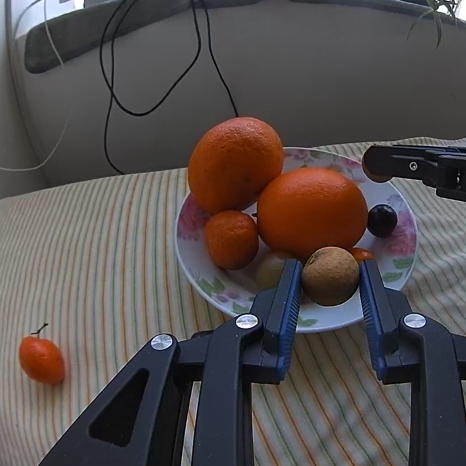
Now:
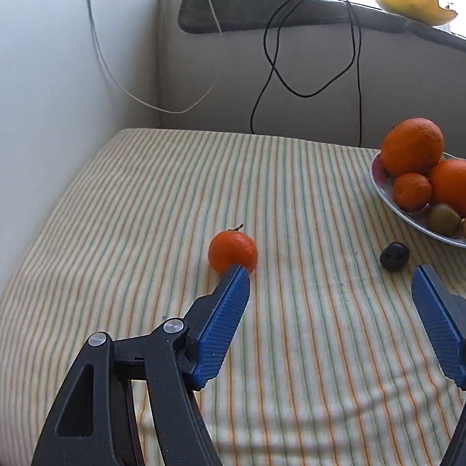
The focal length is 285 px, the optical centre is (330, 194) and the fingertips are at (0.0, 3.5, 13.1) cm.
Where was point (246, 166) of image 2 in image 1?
[69, 230]
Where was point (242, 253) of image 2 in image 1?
[38, 365]
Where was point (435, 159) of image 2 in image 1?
[263, 179]
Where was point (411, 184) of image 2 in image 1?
[217, 233]
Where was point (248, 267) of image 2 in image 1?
[50, 380]
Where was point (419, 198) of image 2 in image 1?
[238, 250]
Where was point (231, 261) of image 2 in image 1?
[33, 375]
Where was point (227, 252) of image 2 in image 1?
[28, 365]
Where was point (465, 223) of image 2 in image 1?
[305, 277]
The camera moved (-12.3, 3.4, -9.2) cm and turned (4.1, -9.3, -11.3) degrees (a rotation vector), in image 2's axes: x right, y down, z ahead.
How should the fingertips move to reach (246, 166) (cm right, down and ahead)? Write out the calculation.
In image 1: (69, 230)
Lens distortion: too large to triangulate
Estimated depth ≈ 31.2 cm
Right of the camera ≈ -9.5 cm
Down from the camera ≈ -3.1 cm
From the fingertips = (right, down, depth) - fingertips = (-9.5, -3.1, 31.2) - (0.0, 3.5, 13.1) = (-9.5, -6.6, 18.1) cm
Would closing now pinch that exact spot? no
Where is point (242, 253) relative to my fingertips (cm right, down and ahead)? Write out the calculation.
In image 1: (38, 365)
Lens distortion: too large to triangulate
Estimated depth ≈ 19.3 cm
Right of the camera ≈ -6.3 cm
Down from the camera ≈ 4.2 cm
From the fingertips = (right, down, depth) - fingertips = (-6.3, 4.2, 19.3) - (0.0, 3.5, 13.1) = (-6.3, 0.7, 6.2) cm
Would closing now pinch that exact spot? no
